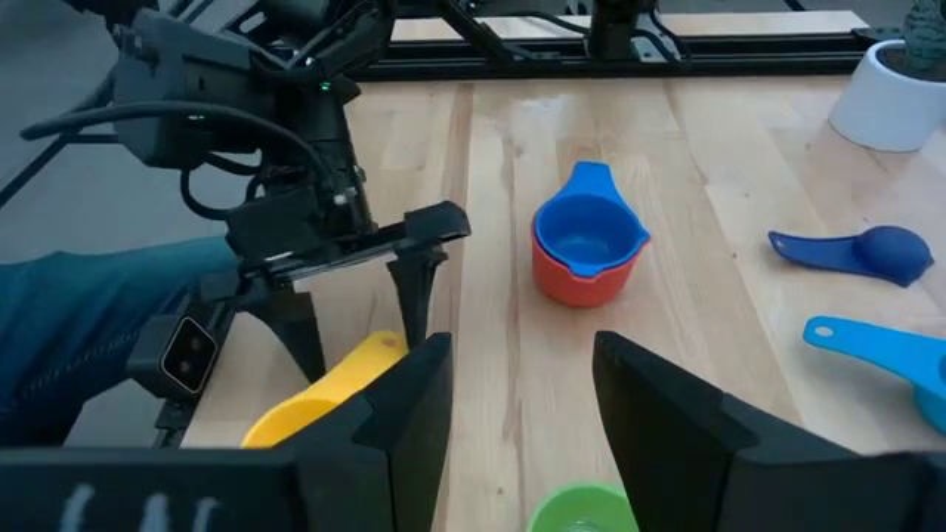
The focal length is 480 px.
1. Give the sideways direction in the photo in which the blue handle located at 908,353 must be moved to align with the gripper.
Left.
2. As seen in this image, should the gripper go up or down to move away from the blue handle located at 908,353?
Up.
3. Relative to the green cup located at 589,507, is the gripper on the right or the left in this photo?
Left.
